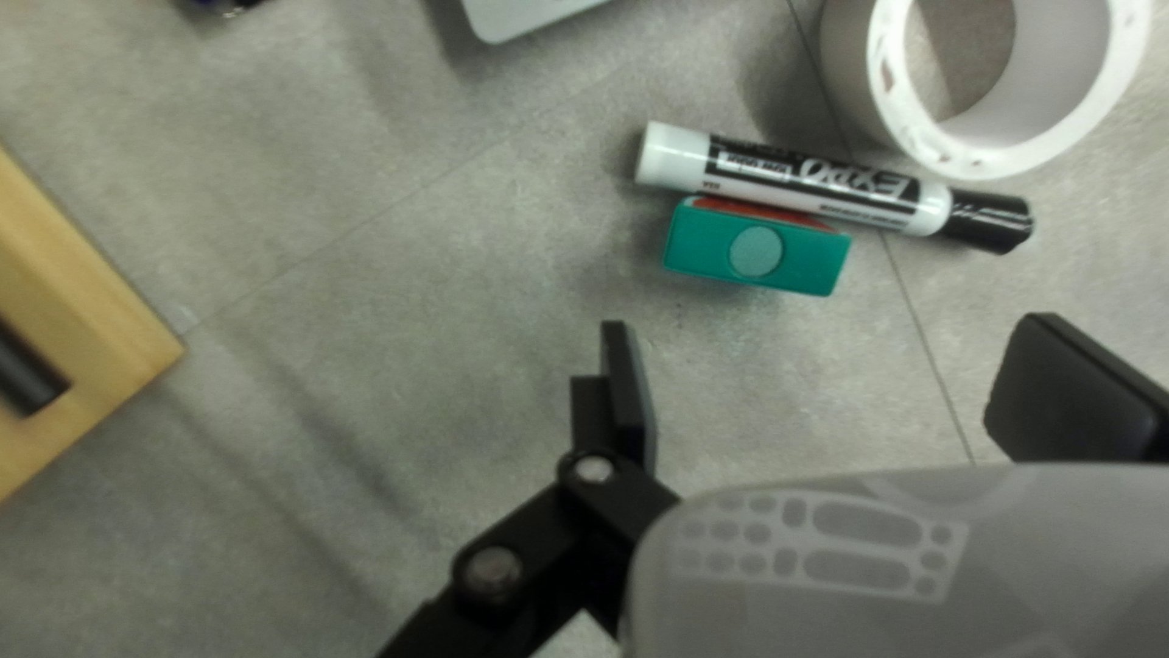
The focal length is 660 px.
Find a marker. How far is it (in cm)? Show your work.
Location: (799, 179)
Edge pixels: (639, 151), (1032, 227)
Apparent span = √((1032 − 639)² + (227 − 151)²) = 400 px
Actual span ≈ 11.9 cm
Depth = focal length × actual span / apparent span = 660 × 11.9 / 400 = 19.6 cm
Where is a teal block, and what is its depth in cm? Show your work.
Location: (756, 247)
Edge pixels: (670, 230), (845, 261)
Apparent span = √((845 − 670)² + (261 − 230)²) = 178 px
Actual span ≈ 5.2 cm
Depth = focal length × actual span / apparent span = 660 × 5.2 / 178 = 19.3 cm
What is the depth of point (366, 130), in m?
0.208
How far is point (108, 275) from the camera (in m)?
0.223
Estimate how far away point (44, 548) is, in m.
0.297
